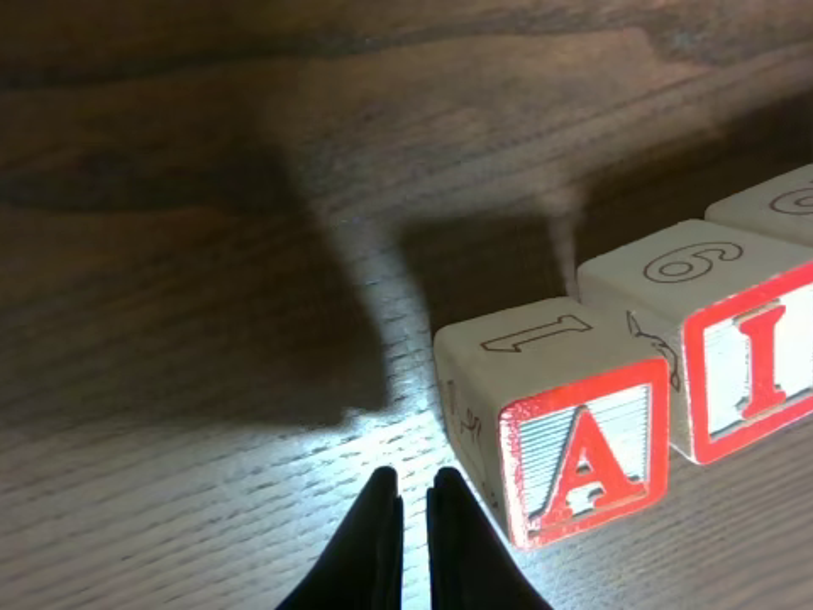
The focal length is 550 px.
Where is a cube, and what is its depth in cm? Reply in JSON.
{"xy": [554, 397], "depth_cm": 8.1}
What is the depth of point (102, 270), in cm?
8.5
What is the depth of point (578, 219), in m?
0.11
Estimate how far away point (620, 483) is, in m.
0.09
